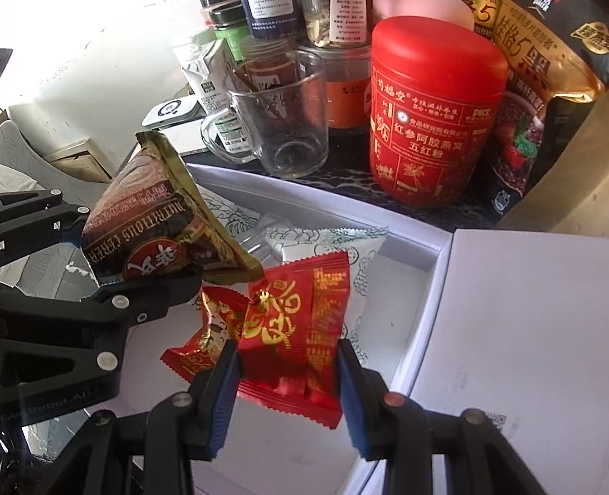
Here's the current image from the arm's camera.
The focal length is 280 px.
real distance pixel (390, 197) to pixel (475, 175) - 93 millimeters
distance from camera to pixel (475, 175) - 230 millimeters
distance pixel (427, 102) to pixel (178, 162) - 152 millimeters
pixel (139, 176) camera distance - 111 millimeters
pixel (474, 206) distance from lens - 237 millimeters
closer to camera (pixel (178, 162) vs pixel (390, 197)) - Pixel (178, 162)
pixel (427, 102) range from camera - 147 millimeters
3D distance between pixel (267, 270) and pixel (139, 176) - 78 millimeters
